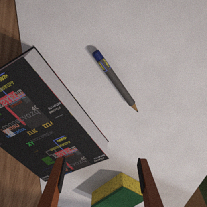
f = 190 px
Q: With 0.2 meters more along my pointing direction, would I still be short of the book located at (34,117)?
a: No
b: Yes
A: a
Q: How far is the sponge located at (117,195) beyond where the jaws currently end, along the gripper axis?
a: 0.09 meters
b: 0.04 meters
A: a
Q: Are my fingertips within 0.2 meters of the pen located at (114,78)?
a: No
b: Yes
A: b
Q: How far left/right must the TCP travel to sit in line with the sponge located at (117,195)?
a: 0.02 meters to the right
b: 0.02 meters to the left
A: a
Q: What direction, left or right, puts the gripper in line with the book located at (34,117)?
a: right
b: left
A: b
